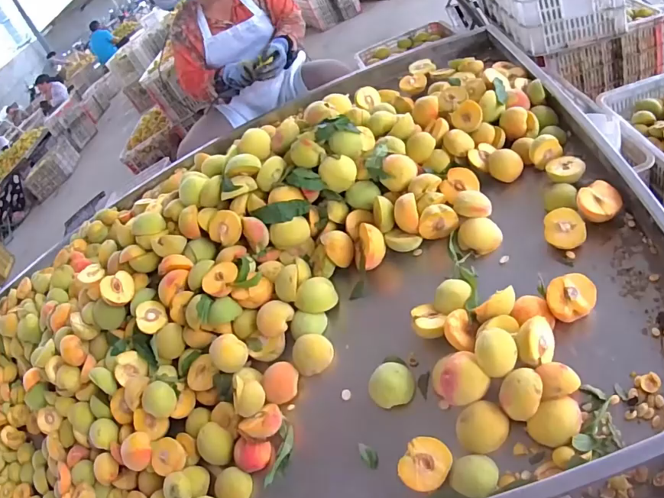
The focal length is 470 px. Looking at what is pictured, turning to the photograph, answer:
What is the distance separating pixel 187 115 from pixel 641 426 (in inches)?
81.15

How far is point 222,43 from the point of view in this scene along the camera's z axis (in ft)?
4.580

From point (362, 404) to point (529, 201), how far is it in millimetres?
422

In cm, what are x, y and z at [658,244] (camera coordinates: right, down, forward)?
(45.1, -2.1, 54.5)

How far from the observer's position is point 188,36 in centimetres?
135.4

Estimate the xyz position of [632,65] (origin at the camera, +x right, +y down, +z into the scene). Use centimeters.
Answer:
(93.8, -65.7, 124.4)

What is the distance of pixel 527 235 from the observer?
0.672 metres

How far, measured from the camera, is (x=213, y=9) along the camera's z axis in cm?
135.3

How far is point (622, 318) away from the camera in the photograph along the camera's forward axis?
0.514 meters

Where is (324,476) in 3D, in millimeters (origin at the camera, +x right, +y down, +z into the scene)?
(-20, 294, 566)

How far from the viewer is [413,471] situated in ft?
1.571

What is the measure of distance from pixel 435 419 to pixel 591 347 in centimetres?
21.9

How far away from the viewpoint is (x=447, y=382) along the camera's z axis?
0.506 metres

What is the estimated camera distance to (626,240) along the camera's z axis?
22.89 inches

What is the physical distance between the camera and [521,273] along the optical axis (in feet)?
2.036
